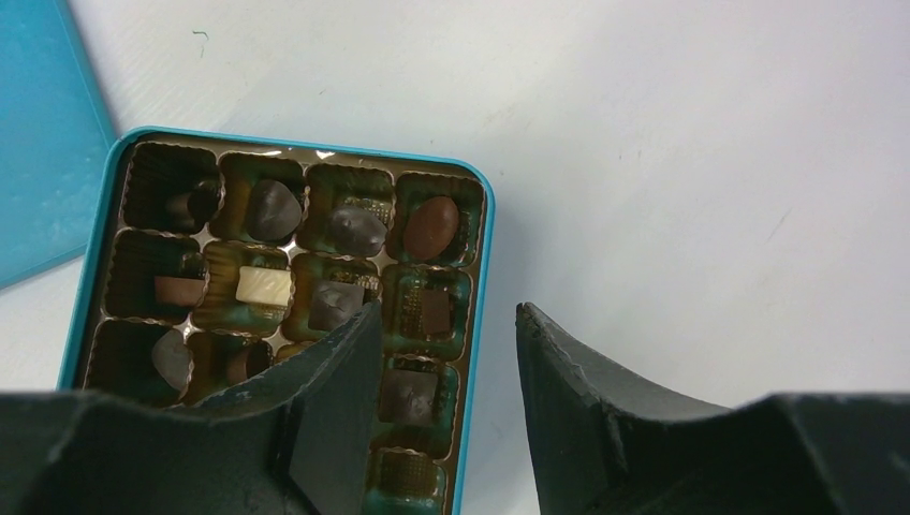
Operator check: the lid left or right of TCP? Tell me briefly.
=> Left, I think.
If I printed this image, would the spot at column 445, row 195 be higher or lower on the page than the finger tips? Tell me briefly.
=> The spot at column 445, row 195 is higher in the image.
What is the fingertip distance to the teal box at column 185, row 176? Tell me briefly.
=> Around 174 mm to the teal box at column 185, row 176.
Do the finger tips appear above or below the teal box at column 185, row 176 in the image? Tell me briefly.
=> In the image, the finger tips are below the teal box at column 185, row 176.
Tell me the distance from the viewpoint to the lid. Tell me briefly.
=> Estimated at 276 mm.
